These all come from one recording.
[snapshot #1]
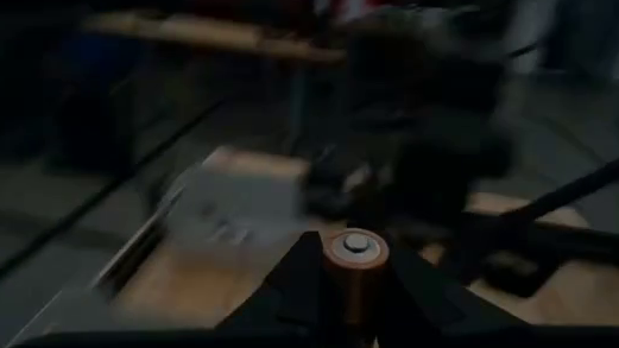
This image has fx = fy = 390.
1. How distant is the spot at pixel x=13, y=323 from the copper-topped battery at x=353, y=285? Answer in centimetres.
173.8
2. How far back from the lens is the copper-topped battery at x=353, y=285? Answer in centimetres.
8.1
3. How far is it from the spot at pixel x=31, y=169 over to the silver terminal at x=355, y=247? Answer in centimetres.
273.7
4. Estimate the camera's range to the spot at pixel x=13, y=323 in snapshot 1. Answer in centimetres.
135.4
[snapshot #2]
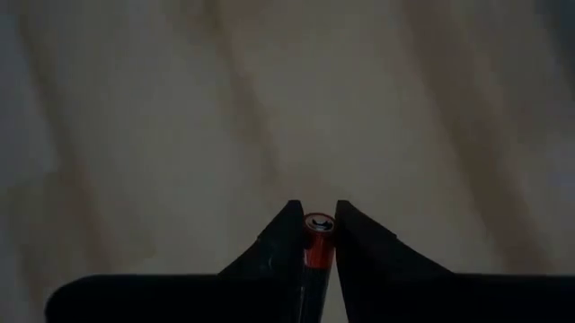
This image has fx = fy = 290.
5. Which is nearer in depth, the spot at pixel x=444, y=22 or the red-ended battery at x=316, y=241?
red-ended battery at x=316, y=241
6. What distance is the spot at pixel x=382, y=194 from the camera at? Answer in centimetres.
18.5
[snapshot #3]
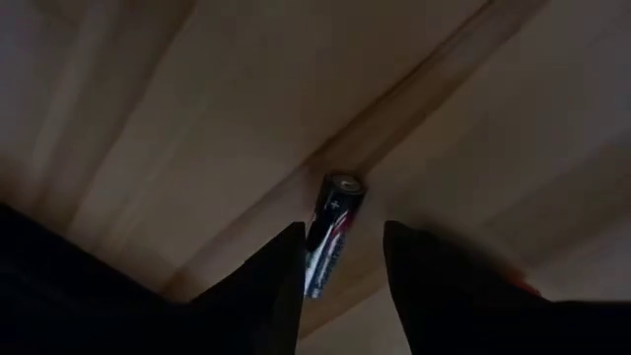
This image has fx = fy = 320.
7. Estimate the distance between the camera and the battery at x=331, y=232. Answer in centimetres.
10.5
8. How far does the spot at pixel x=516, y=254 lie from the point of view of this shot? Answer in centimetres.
11.3
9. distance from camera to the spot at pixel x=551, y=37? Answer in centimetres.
8.0
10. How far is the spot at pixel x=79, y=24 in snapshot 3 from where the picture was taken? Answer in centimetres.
9.3
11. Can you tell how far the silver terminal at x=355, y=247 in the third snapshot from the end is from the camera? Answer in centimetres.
8.5
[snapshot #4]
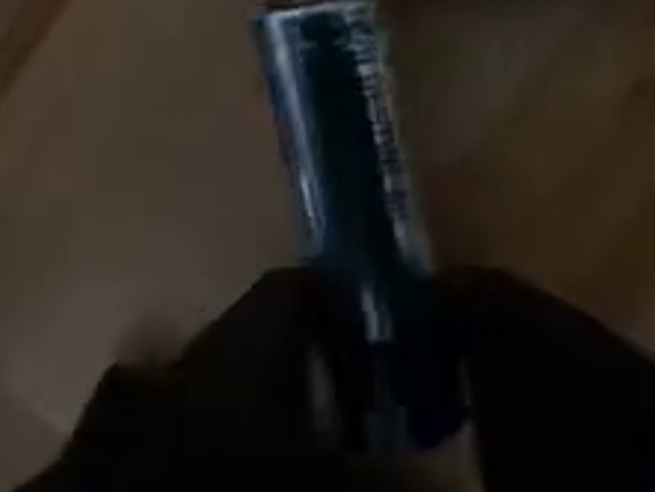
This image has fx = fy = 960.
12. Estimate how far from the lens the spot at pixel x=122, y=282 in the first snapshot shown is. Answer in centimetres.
45.8
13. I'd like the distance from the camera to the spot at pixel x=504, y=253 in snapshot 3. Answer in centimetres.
11.3
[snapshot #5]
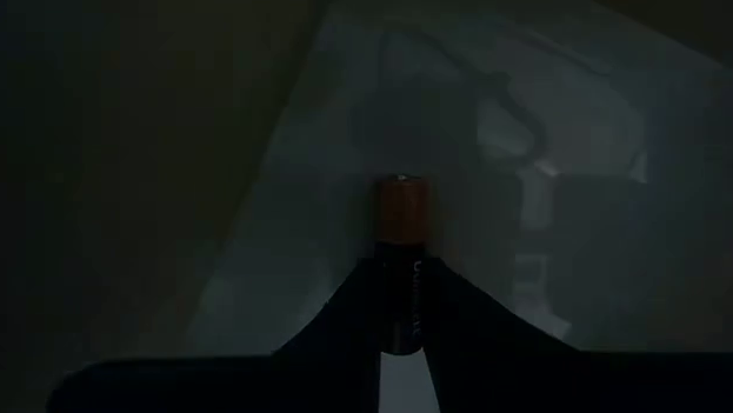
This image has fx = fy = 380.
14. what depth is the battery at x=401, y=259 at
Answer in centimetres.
9.6
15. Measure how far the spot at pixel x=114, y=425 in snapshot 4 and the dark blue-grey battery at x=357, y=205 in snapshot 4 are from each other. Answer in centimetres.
3.1
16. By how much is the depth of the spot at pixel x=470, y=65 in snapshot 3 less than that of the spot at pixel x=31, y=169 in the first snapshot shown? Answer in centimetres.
217.9
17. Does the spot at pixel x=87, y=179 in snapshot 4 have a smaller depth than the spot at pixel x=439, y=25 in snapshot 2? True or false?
True.
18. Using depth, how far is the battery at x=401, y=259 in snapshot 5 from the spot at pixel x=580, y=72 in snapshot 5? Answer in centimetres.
6.5
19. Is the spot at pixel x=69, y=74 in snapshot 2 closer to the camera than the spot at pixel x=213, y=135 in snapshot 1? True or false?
True.
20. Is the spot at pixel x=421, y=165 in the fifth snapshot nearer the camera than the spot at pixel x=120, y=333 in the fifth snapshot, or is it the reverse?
spot at pixel x=421, y=165 in the fifth snapshot
